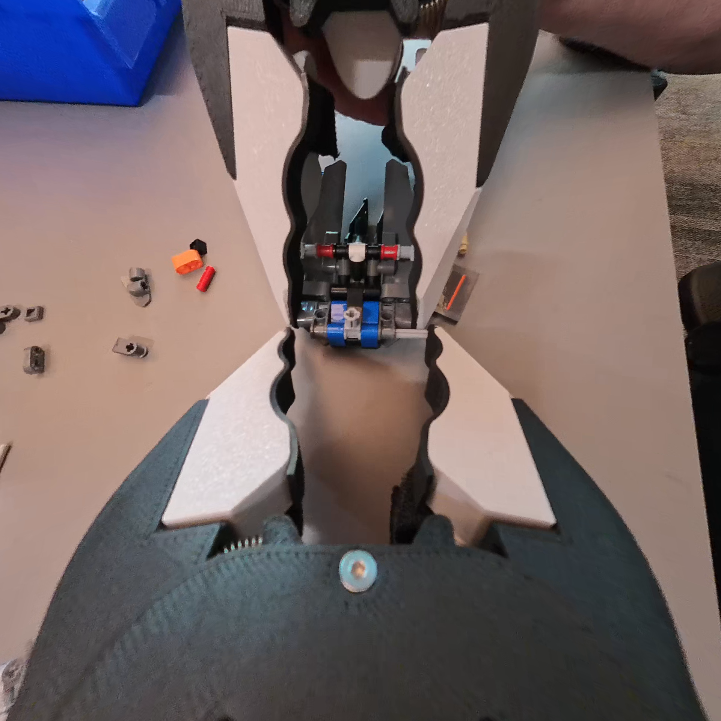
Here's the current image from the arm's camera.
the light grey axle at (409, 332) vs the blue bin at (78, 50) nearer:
The light grey axle.
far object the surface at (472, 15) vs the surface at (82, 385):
The surface at (82, 385).
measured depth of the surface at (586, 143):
19 cm.
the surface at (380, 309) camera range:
15 cm.
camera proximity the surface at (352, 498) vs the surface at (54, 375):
The surface at (352, 498).
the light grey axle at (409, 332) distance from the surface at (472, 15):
10 cm.
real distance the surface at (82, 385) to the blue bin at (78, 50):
20 cm.
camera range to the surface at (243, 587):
5 cm.
